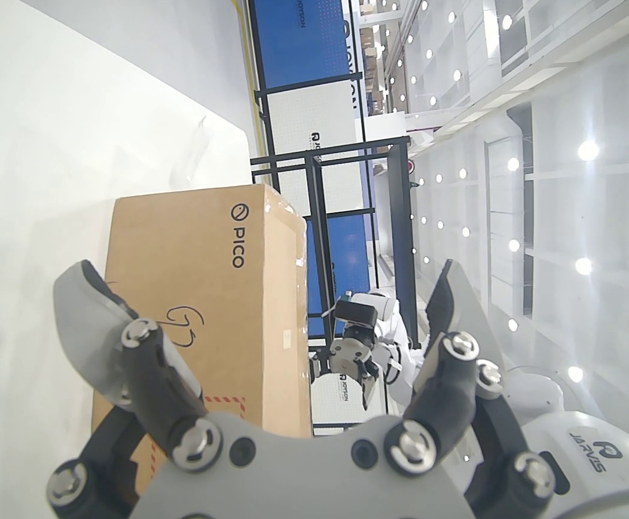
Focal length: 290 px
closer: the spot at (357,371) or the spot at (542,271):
spot at (357,371)
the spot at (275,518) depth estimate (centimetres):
5
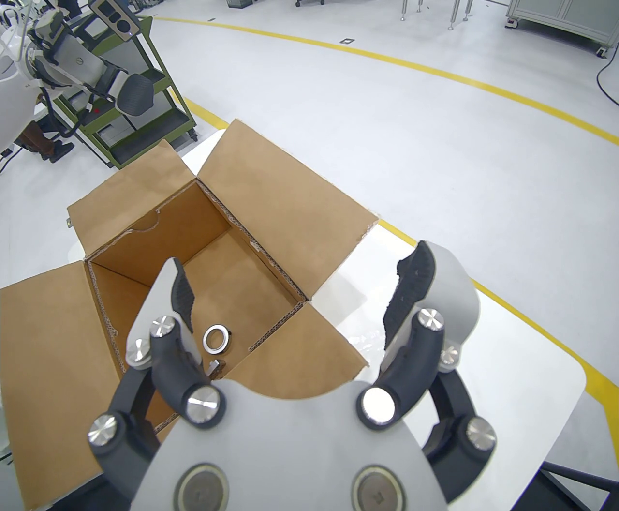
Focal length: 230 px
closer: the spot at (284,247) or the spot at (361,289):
spot at (284,247)
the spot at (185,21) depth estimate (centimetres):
321
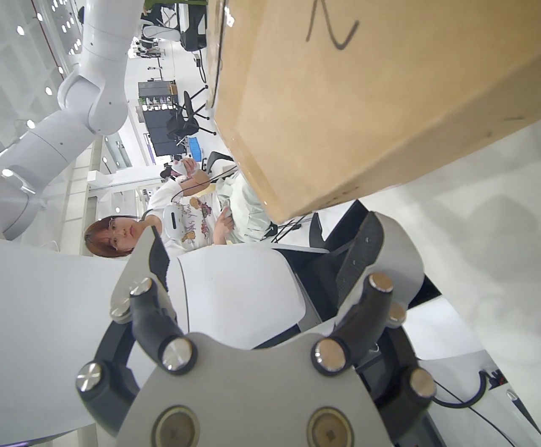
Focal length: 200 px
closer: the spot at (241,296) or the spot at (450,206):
spot at (450,206)
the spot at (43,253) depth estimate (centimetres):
25
